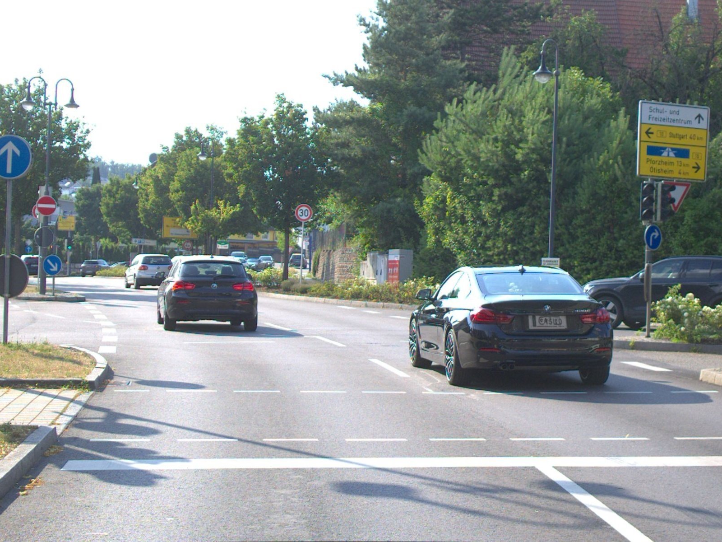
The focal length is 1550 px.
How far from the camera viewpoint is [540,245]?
1719 inches

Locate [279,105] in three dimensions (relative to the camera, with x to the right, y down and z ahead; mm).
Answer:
(-3076, -6156, 57895)

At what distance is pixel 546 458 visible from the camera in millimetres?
11396

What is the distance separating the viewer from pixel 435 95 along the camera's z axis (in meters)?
56.1

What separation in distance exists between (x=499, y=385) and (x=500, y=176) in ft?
90.3

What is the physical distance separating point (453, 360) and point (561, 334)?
12.6ft

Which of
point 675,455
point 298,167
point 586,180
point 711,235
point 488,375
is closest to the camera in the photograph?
point 675,455

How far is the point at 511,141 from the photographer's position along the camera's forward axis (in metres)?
45.2

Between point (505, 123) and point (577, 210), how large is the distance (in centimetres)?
482

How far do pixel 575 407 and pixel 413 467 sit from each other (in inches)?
187

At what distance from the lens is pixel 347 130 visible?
5730 centimetres

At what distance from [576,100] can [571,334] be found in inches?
1036

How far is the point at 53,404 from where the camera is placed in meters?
14.6

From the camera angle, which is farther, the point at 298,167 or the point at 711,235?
the point at 298,167

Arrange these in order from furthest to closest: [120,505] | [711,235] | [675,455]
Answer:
[711,235]
[675,455]
[120,505]

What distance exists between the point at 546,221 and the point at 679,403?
27573 mm

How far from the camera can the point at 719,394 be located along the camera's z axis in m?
16.9

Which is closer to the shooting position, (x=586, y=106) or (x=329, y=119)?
(x=586, y=106)

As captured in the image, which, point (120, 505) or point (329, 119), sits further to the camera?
point (329, 119)

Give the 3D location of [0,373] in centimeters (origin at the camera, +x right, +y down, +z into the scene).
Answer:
(-395, 112, 1688)

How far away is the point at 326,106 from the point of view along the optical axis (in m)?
66.7

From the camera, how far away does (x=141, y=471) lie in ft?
34.7

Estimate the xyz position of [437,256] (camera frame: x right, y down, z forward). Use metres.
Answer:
(2.42, -0.45, 49.35)
